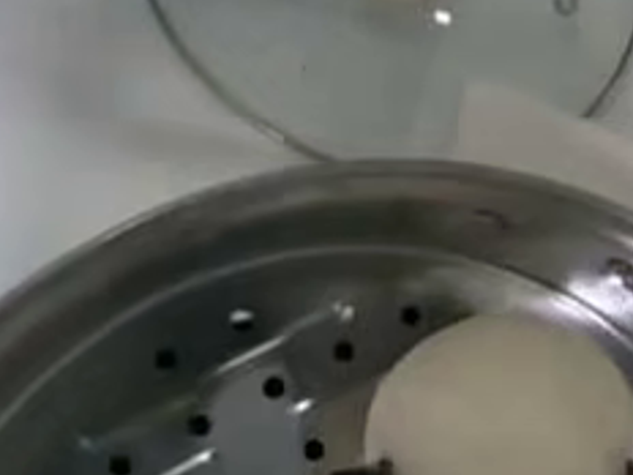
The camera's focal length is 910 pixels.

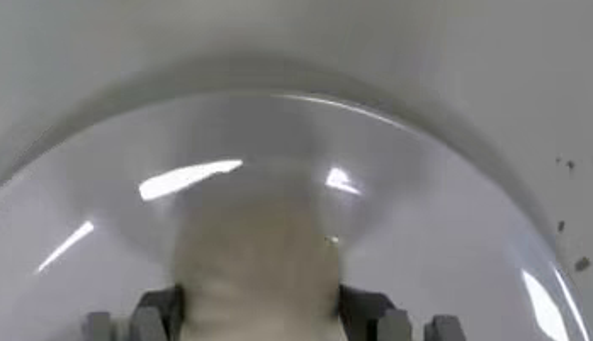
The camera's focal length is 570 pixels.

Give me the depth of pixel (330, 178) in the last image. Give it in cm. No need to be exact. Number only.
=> 26
